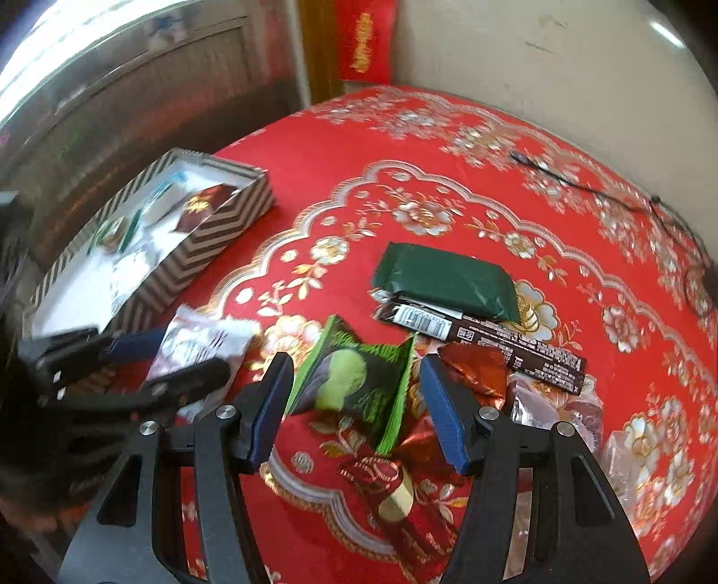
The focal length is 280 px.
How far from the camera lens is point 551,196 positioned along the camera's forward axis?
23.2cm

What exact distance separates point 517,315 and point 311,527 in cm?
17.0

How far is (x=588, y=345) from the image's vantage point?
5.66 inches

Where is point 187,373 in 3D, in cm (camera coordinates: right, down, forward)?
(-8.2, 3.9, 11.2)

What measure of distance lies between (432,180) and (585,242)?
0.168 m

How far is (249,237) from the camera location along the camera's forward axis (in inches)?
8.53

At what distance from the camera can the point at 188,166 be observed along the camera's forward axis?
0.933 feet

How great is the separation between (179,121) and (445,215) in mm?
531

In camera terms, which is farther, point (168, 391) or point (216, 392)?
point (216, 392)

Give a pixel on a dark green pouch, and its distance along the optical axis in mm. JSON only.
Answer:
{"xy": [444, 279], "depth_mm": 166}

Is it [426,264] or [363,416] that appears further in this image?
[426,264]

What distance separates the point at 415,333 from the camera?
162 mm

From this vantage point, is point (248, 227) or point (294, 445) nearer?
point (294, 445)

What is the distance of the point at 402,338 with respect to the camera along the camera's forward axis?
0.161m

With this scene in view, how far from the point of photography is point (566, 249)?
19.1 centimetres

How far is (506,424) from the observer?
0.221 ft

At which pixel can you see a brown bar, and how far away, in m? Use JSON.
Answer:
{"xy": [489, 342], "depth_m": 0.145}

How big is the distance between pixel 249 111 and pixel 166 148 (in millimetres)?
209

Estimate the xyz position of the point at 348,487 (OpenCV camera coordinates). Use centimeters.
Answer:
(-0.4, 9.9, 11.7)

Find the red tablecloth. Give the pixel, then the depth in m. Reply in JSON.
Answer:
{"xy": [404, 148], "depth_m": 0.281}
